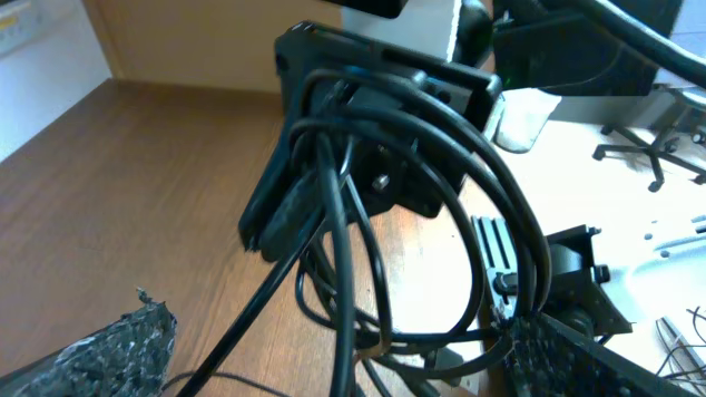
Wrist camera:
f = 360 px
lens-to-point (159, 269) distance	0.449 metres
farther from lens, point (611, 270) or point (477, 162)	point (611, 270)
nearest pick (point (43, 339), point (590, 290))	point (590, 290)
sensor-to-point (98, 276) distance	0.434 metres
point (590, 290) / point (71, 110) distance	0.872 metres
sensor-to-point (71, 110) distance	0.693 metres
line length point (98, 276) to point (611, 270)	0.529 metres
